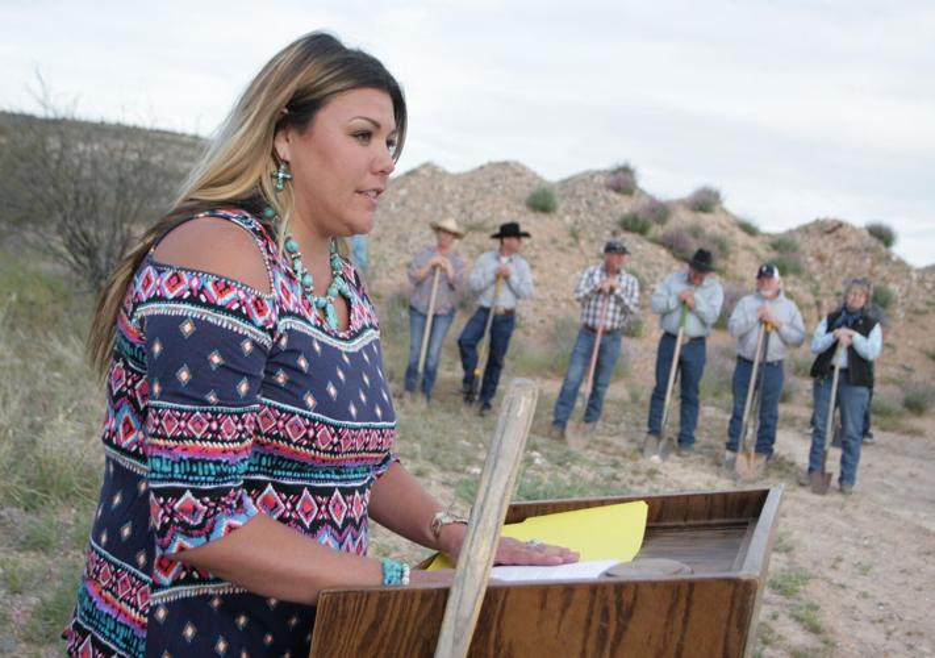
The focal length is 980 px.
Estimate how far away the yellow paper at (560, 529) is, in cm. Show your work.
Endpoints: (422, 562), (645, 534)
Physical size ≈ 39.5 cm
Size in pixels = √((645 − 422)² + (562 − 534)²) = 225 px
Distance = focal length × physical size / size in pixels = 980 × 39.5 / 225 = 172.0 cm
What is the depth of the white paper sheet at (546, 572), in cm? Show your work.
Endpoints: (490, 573), (617, 564)
Physical size ≈ 19.4 cm
Size in pixels = √((617 − 490)² + (573 − 564)²) = 127 px
Distance = focal length × physical size / size in pixels = 980 × 19.4 / 127 = 149.7 cm
